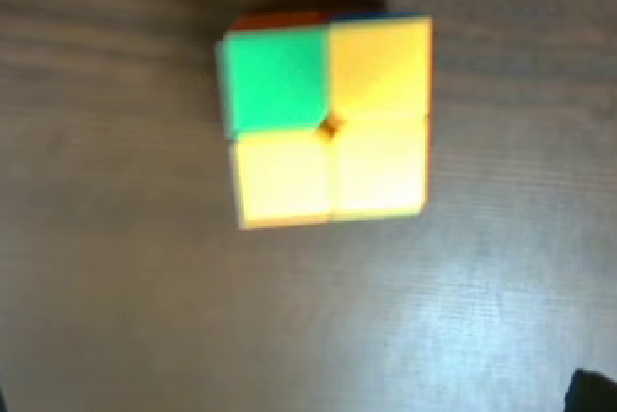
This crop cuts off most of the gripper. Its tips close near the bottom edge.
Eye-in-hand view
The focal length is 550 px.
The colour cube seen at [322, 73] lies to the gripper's right.
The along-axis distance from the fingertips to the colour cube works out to 6.6 cm.
